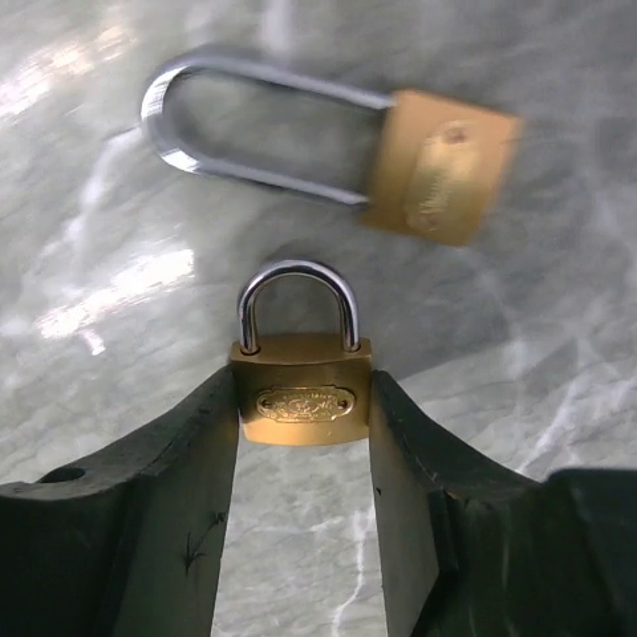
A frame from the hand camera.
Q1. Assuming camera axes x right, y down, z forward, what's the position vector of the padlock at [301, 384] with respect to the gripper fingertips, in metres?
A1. (0.000, 0.000, -0.010)

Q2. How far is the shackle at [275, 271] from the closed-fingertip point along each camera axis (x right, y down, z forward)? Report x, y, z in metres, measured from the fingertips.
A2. (-0.006, -0.029, -0.022)

